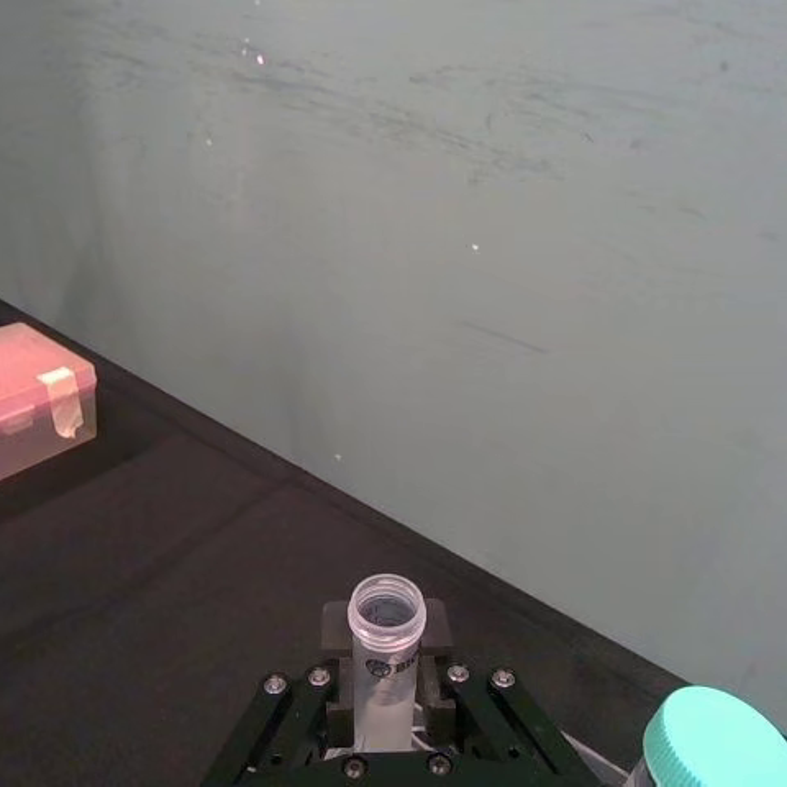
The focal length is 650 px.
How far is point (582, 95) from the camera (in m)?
0.558
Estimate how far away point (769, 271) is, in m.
0.526
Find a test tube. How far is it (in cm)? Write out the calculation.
Position in the image: (387, 610)
Opposite edges: (354, 663), (417, 663)
Size in the image = 417 - 354 = 63 px
Real size ≈ 1.4 cm
Depth = focal length * real size / size in the image = 650 * 1.4 / 63 = 14.4 cm
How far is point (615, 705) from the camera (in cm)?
31.7
